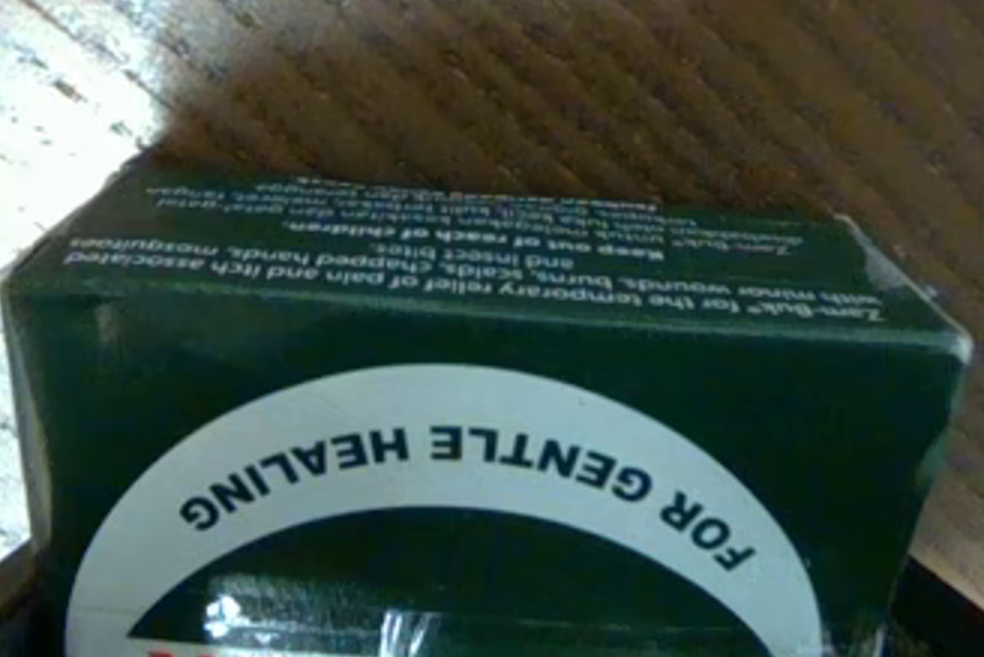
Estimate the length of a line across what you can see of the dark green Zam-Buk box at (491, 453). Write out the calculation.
True span ≈ 6.1 cm
Edges: (22, 453), (940, 453)
Span in pixels = 940 - 22 = 918 px
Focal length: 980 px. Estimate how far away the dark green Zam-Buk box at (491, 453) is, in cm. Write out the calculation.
Depth = focal length × true span / span in pixels = 980 × 6.1 / 918 = 6.5 cm
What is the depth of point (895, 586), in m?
0.068
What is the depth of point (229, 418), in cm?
6.4
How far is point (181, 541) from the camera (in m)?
0.067
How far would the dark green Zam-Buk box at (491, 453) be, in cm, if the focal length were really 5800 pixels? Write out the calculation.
Depth = focal length × true span / span in pixels = 5800 × 6.1 / 918 = 38.5 cm
